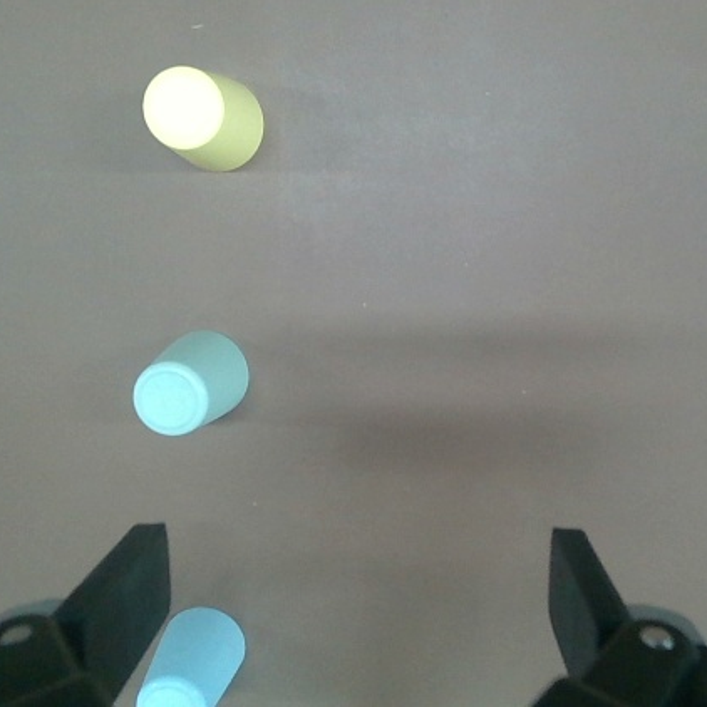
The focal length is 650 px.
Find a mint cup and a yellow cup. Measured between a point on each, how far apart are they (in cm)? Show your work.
Mint cup: at (195, 381), depth ≈ 47.4 cm
Yellow cup: at (201, 113), depth ≈ 44.5 cm
Gap in the image plane ≈ 18.8 cm
Depth gap = 47.4 - 44.5 = 2.9 cm
Straight-line distance = sqrt(gap in the image plane^2 + depth gap^2) = sqrt(18.8^2 + 2.9^2) = 19.0 cm
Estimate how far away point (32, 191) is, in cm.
53.9
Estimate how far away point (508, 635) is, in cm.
58.6
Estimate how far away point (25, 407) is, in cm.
56.4
